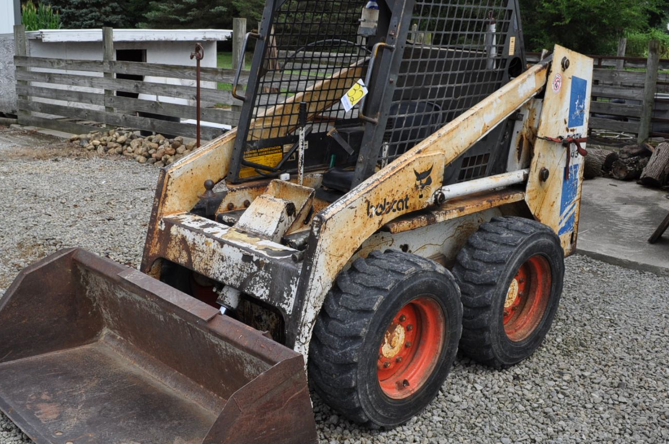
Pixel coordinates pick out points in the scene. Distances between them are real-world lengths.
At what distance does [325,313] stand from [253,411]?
0.76 metres

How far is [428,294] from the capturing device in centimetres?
389

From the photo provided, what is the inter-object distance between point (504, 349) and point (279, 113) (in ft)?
6.21

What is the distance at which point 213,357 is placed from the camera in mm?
3679

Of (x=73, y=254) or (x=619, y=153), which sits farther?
(x=619, y=153)

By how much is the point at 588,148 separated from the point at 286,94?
6.63 m

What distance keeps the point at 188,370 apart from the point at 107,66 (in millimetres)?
8519

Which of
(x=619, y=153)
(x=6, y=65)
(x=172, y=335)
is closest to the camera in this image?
(x=172, y=335)

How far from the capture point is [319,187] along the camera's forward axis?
4703 mm

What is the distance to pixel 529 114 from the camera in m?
4.97

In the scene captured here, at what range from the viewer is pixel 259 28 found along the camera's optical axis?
4.64 m

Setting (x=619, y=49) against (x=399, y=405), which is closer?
(x=399, y=405)

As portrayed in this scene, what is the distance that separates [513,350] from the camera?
183 inches

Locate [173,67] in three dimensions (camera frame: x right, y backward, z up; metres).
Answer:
(-2.09, -10.48, 2.01)

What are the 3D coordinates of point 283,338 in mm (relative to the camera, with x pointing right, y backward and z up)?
(-255, -4063, -587)

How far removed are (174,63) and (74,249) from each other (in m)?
10.3

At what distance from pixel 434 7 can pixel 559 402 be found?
7.31 feet

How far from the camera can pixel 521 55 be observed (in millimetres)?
4969

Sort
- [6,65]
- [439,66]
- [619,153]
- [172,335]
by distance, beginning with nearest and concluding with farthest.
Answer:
1. [172,335]
2. [439,66]
3. [619,153]
4. [6,65]

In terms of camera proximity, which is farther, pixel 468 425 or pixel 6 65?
pixel 6 65

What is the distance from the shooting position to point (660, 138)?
11.1 m

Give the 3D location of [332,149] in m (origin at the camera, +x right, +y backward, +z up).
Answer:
(-0.01, -4.93, 0.44)

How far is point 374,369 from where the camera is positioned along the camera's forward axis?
12.2 feet
